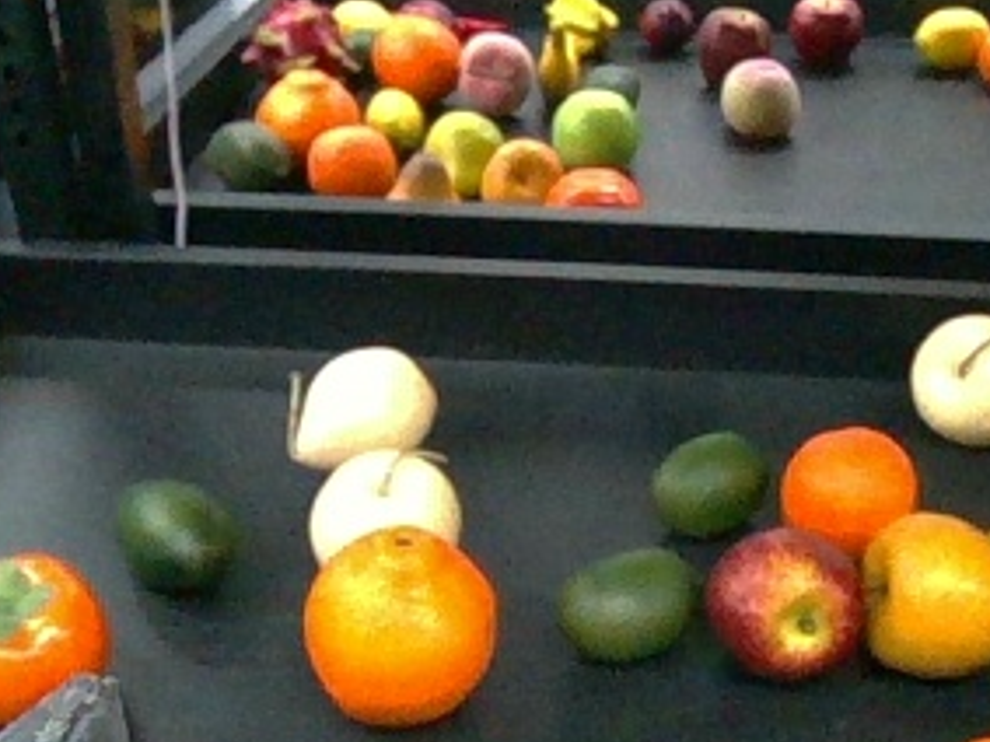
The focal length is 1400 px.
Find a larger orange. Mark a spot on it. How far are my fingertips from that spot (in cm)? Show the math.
Where the fingertips would meet: pixel (675, 732), depth ≈ 10.0 cm
Larger orange: pixel (414, 54), depth ≈ 162.7 cm
Ahead = object depth - fingertip depth = 162.7 - 10.0 = 152.7 cm
Right of the fingertips ≈ -18.5 cm
Down from the fingertips ≈ -44.9 cm
Straight-line distance = √(ahead² + right² + down²) = √(152.7² + (-18.5)² + (-44.9)²) = 160.2 cm
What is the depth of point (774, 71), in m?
1.539
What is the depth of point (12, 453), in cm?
95.4
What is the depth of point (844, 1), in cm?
178.3
